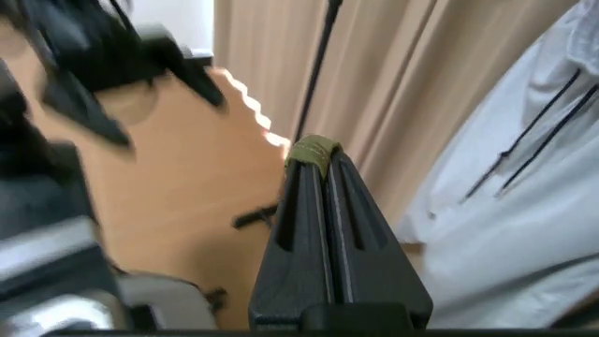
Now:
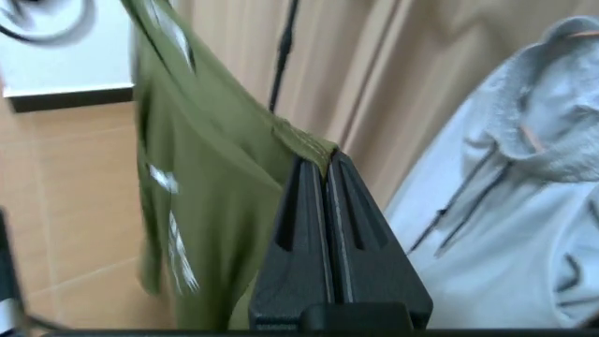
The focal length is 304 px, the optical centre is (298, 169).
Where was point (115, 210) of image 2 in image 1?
[157, 174]
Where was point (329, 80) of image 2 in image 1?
[376, 41]
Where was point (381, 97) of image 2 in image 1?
[431, 56]
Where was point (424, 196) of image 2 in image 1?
[478, 149]
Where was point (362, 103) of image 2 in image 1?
[411, 62]
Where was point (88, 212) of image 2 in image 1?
[132, 175]
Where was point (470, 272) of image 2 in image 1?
[541, 202]
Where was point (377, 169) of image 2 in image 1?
[422, 131]
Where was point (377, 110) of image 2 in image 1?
[426, 70]
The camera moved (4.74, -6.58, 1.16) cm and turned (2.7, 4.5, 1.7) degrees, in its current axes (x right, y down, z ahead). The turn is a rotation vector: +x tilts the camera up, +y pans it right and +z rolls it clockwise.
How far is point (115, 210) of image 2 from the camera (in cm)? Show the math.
Same point in image 1: (157, 174)
Lens distortion: small
With the camera's turn undone = (157, 174) rotated by (-2.7, -4.5, -1.7) degrees = (127, 194)
Parallax in y = 194 - 210 = -16 px
Pixels from centre = 194 - 169 = 25 px
Depth = (focal length * move down - pixels from centre * move ahead) / parallax = (304 * (-6.58) - 25 * 1.16) / (-16) = (-2000.32 - 29) / (-16) = -2029.32 / (-16) = 126.8 cm
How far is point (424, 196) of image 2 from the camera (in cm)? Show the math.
Same point in image 1: (478, 149)
Lens distortion: small
With the camera's turn undone = (478, 149) rotated by (-2.7, -4.5, -1.7) degrees = (446, 159)
Parallax in y = 159 - 196 = -37 px
Pixels from centre = 159 - 169 = -10 px
Depth = (focal length * move down - pixels from centre * move ahead) / parallax = (304 * (-6.58) - (-10) * 1.16) / (-37) = (-2000.32 - (-11.6)) / (-37) = -1988.72 / (-37) = 53.7 cm
